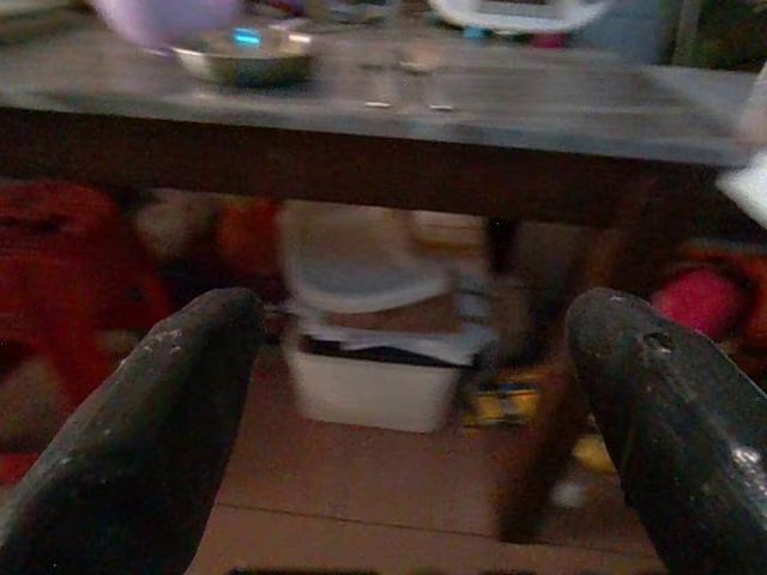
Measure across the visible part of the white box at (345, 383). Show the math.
True span ≈ 31.0 cm
Edge pixels: (290, 369), (448, 409)
Apparent span = √((448 - 290)² + (409 - 369)²) = 163 px
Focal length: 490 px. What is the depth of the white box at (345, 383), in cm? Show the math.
Distance = focal length × true span / apparent span = 490 × 31.0 / 163 = 93.2 cm
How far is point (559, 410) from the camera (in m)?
0.595
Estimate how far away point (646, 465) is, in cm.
7.3
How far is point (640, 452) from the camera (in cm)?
7.4
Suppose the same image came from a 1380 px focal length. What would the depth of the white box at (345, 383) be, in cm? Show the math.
Distance = focal length × true span / apparent span = 1380 × 31.0 / 163 = 262.5 cm
